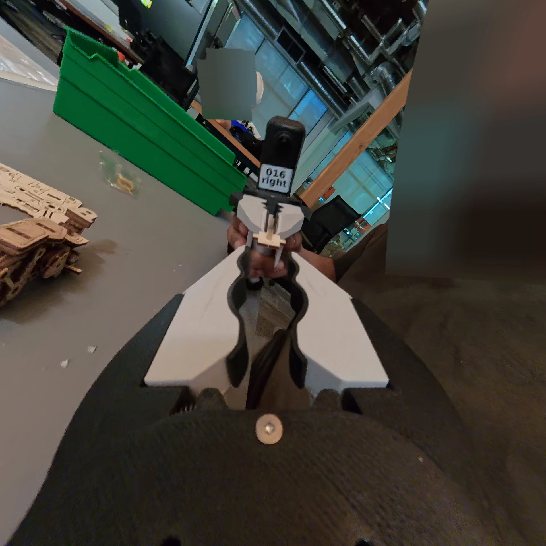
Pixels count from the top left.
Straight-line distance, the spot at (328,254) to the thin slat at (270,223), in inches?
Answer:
It comes to 151.2 in.
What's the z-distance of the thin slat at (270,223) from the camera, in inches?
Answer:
Depth: 6.9 in.
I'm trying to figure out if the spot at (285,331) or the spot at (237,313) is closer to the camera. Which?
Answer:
The closer one is the spot at (237,313).
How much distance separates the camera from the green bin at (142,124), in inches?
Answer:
It's roughly 13.6 in from the lens.
